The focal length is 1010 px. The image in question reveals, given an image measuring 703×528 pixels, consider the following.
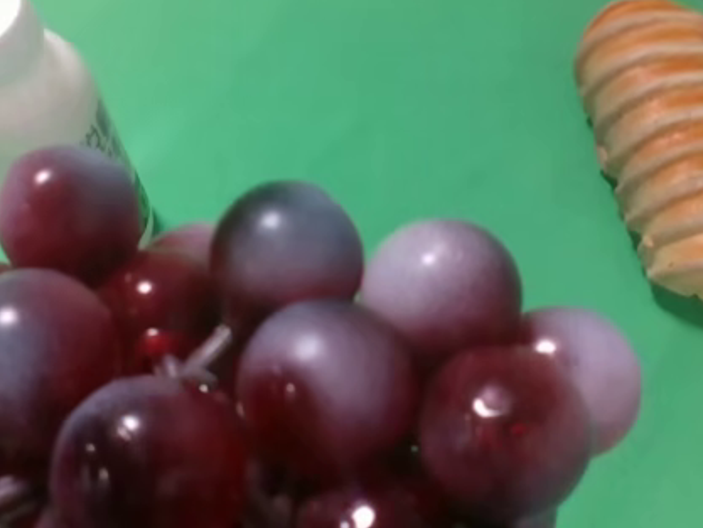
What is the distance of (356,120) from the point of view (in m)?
0.455

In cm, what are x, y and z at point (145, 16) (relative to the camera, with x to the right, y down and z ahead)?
(-9.9, -11.9, 48.7)

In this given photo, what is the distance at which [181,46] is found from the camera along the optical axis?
478 mm

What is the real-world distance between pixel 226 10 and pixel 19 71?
0.190 metres

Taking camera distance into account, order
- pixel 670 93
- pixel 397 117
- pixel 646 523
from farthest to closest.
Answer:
pixel 397 117 > pixel 670 93 > pixel 646 523

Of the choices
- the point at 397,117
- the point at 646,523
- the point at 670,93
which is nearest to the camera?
the point at 646,523

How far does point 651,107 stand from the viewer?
408mm

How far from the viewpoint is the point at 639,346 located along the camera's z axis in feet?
1.324

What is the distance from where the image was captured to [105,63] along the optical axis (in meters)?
0.475

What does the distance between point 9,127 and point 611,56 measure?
0.244 metres

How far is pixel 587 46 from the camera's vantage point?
44.3cm

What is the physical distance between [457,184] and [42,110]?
185mm

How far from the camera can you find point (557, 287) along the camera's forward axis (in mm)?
415

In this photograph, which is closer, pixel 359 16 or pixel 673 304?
pixel 673 304

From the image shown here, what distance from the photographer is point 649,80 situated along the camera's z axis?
16.24 inches

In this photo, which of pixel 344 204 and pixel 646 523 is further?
pixel 344 204

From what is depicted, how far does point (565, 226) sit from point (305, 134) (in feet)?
0.390

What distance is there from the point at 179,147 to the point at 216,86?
3.6 cm

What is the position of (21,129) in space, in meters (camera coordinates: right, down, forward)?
(-0.107, -0.044, 0.325)

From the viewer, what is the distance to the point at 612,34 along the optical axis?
43.3cm

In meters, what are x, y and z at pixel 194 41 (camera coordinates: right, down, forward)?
(-0.074, -0.105, 0.479)

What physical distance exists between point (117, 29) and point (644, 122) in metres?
0.244

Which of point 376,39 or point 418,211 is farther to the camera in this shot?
point 376,39
